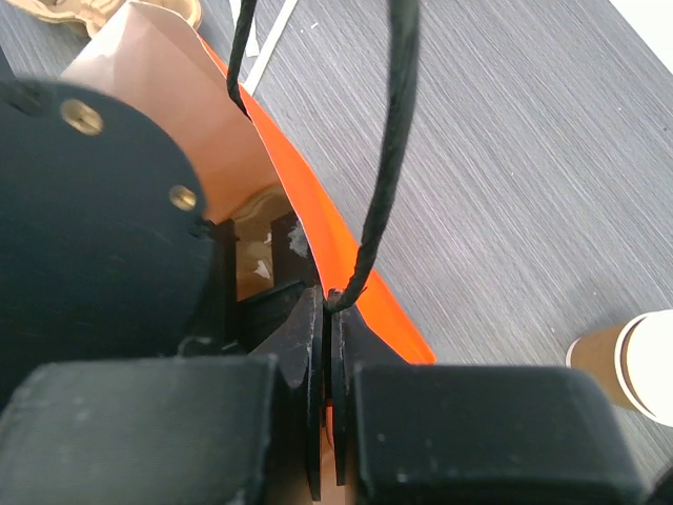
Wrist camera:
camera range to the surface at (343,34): 19.5 in
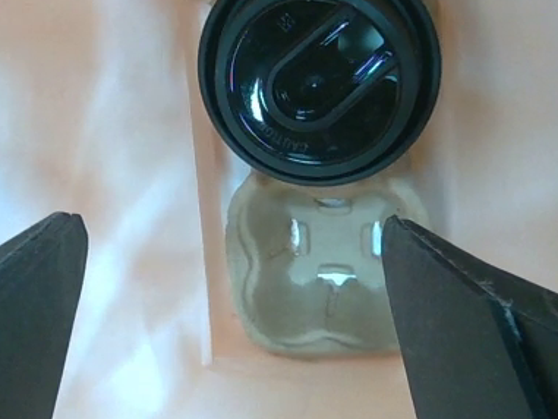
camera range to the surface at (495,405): 3.5 in
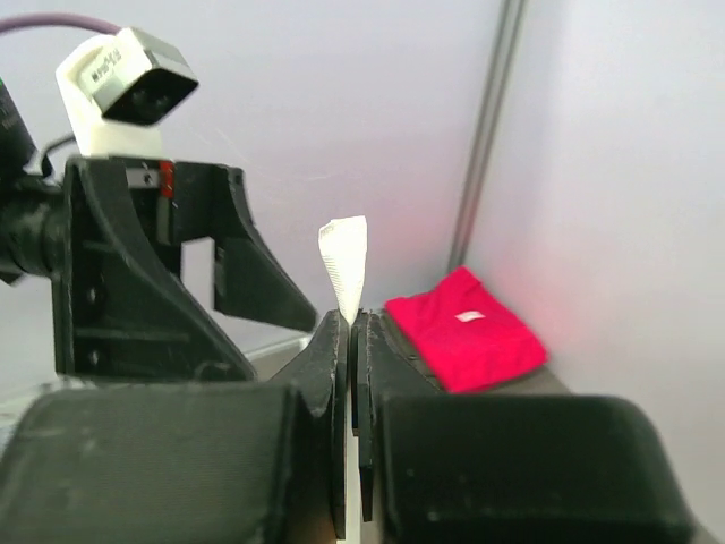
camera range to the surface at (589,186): 25.5 in
